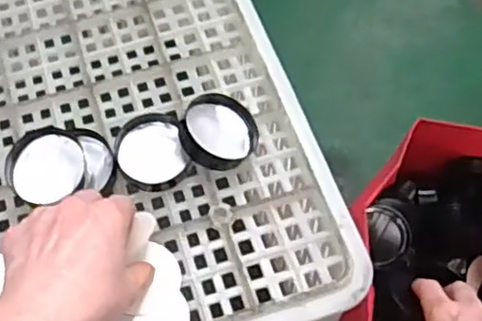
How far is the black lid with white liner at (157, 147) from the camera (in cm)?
55.6
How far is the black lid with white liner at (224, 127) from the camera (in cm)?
55.4
